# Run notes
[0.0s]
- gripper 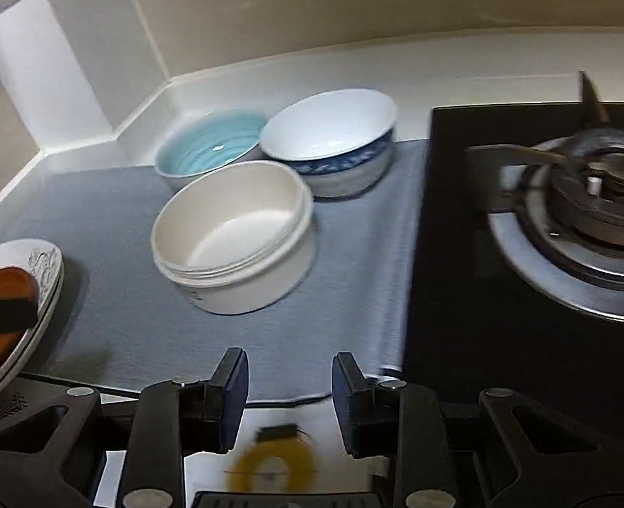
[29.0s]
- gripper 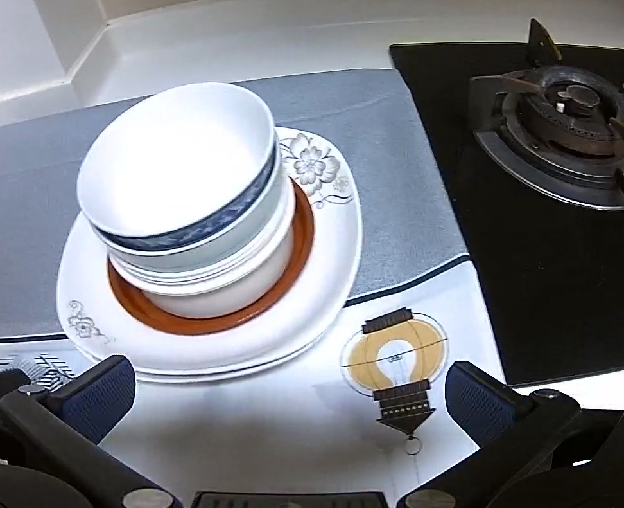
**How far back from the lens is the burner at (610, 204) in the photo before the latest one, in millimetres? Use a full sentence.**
Relative to the camera, the burner at (610, 204) in the photo before the latest one sits at a depth of 274 mm.

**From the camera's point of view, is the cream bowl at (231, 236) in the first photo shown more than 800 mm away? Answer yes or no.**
No.

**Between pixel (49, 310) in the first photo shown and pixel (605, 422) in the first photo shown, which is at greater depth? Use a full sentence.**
Looking at pixel (49, 310) in the first photo shown and pixel (605, 422) in the first photo shown, the one further back is pixel (49, 310) in the first photo shown.

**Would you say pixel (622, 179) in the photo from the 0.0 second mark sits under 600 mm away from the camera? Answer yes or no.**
Yes.

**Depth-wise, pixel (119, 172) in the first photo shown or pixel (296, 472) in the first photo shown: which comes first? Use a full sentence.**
Looking at pixel (119, 172) in the first photo shown and pixel (296, 472) in the first photo shown, the camera sits closer to pixel (296, 472) in the first photo shown.

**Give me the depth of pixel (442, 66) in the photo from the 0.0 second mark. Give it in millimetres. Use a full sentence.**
The estimated depth of pixel (442, 66) in the photo from the 0.0 second mark from the camera is 533 mm.

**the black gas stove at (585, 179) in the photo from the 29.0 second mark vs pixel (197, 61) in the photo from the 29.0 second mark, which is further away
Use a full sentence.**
Of the pair the black gas stove at (585, 179) in the photo from the 29.0 second mark and pixel (197, 61) in the photo from the 29.0 second mark, the one farther out is pixel (197, 61) in the photo from the 29.0 second mark.

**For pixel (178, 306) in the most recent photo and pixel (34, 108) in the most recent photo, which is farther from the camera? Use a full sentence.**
Of pixel (178, 306) in the most recent photo and pixel (34, 108) in the most recent photo, the more distant from the viewpoint is pixel (34, 108) in the most recent photo.

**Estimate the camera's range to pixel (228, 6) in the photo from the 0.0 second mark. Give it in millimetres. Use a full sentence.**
The distance from the camera to pixel (228, 6) in the photo from the 0.0 second mark is 555 mm.

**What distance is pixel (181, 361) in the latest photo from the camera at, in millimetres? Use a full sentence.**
Pixel (181, 361) in the latest photo sits 286 mm from the camera.

